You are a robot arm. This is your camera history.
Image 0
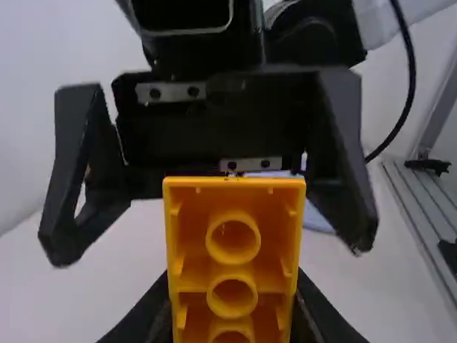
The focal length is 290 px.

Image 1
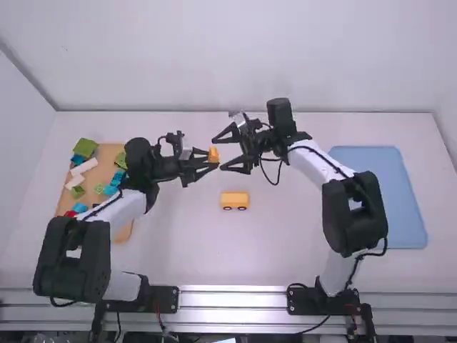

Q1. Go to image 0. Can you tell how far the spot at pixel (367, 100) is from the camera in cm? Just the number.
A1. 82.4

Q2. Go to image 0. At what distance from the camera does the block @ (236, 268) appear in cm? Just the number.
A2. 7.2

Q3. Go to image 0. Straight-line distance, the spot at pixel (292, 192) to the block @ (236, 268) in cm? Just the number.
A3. 2.4

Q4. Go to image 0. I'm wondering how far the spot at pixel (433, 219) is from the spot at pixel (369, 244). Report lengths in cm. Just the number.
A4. 61.8

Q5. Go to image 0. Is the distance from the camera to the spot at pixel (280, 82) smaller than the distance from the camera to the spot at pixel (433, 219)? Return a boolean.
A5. True

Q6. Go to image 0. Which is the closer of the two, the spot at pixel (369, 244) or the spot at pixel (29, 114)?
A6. spot at pixel (369, 244)

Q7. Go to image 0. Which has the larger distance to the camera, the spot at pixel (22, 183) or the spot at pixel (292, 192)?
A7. spot at pixel (22, 183)

